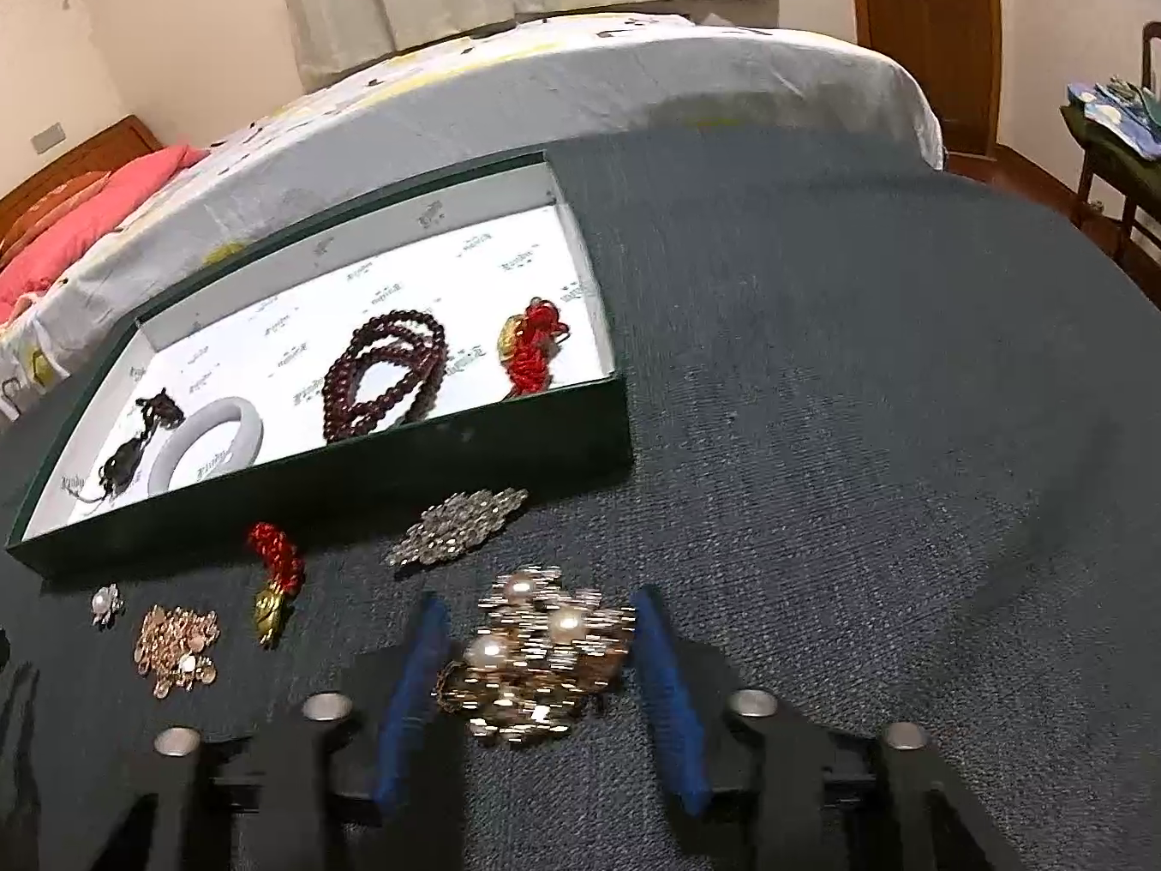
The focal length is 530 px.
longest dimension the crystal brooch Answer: ~4.4 centimeters
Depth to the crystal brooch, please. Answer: ~14.9 centimeters
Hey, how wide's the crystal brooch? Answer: ~1.6 centimeters
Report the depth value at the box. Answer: ~15.8 centimeters
